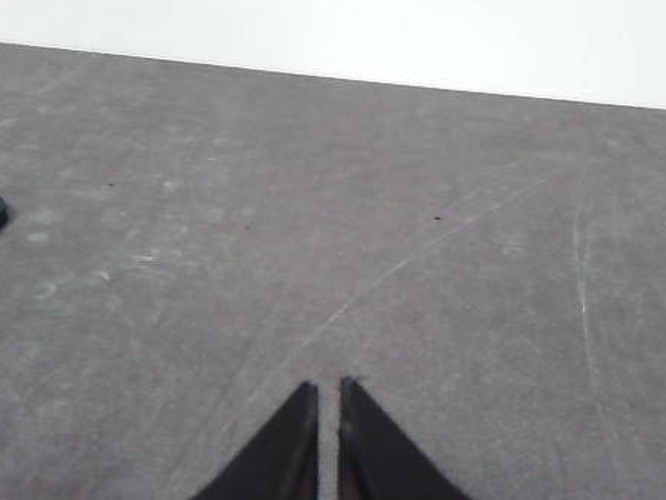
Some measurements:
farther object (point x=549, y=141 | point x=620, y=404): Point x=549, y=141
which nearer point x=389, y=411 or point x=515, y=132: Point x=389, y=411
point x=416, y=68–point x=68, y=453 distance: 53.9 centimeters
